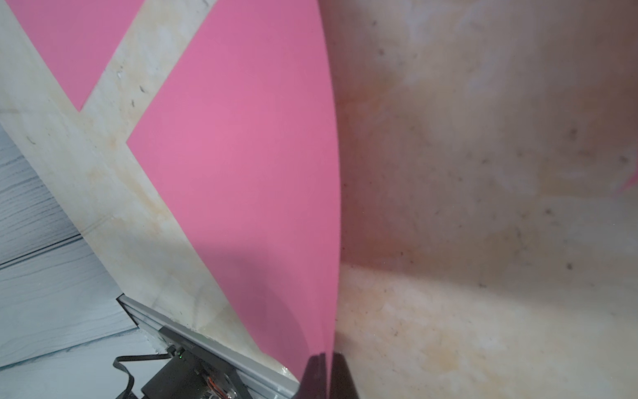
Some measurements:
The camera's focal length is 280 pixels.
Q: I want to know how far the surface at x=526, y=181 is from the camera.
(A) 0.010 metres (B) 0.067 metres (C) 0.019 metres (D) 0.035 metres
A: (B) 0.067 metres
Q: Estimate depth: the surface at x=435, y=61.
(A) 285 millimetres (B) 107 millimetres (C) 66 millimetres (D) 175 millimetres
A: (C) 66 millimetres
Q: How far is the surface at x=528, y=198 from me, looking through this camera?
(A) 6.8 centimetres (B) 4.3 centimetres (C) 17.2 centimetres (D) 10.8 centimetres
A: (A) 6.8 centimetres
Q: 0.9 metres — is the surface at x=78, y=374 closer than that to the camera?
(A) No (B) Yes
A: (B) Yes
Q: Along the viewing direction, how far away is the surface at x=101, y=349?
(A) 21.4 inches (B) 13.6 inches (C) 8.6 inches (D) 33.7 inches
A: (A) 21.4 inches
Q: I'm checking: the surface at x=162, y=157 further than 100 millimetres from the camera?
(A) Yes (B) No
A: (A) Yes
